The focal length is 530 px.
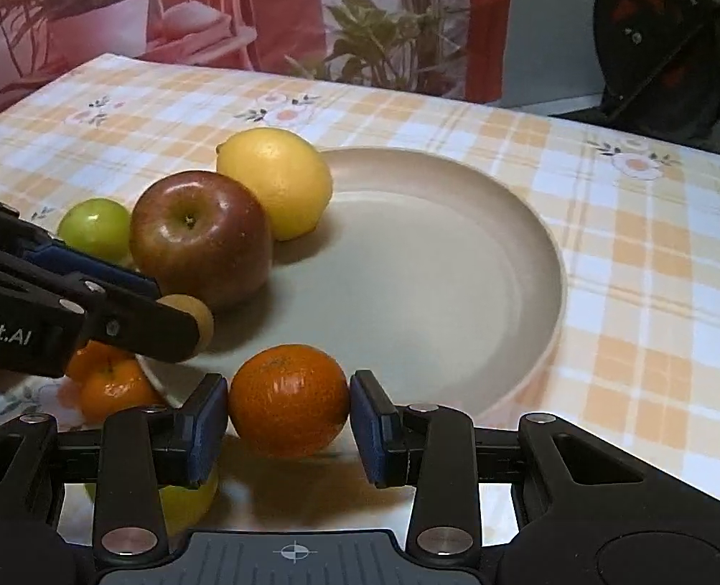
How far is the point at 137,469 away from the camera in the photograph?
0.241 feet

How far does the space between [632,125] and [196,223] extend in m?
1.33

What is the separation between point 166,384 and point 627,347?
0.20 metres

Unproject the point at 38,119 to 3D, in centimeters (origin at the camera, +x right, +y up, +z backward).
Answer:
(-32.3, 17.4, -45.1)

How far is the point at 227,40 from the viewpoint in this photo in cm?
69.7

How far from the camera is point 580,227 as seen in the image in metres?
0.28

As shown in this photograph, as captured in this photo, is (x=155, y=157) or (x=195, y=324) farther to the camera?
(x=155, y=157)

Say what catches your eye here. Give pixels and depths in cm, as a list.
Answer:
- orange [289,399]: 13.4 cm

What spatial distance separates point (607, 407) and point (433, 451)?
15.0 centimetres

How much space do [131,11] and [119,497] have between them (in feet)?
2.34

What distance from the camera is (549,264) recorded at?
230 mm

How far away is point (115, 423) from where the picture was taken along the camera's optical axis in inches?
3.44

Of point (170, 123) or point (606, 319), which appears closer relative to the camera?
point (606, 319)

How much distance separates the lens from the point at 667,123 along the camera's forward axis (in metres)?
1.10

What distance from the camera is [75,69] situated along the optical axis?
56.1 centimetres

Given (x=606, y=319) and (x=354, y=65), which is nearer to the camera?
(x=606, y=319)

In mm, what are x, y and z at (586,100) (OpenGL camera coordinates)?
(689, 553, -1422)

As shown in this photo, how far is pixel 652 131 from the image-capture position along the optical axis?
45.56 inches
